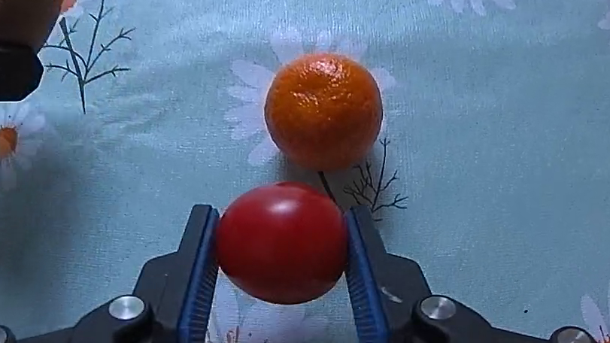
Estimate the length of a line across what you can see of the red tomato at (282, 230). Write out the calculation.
True size ≈ 3.0 cm
Edges: (282, 182), (282, 305)
Size in pixels = 305 - 182 = 123 px
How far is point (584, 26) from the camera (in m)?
0.177
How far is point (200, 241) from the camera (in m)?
0.101
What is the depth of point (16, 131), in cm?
17.4
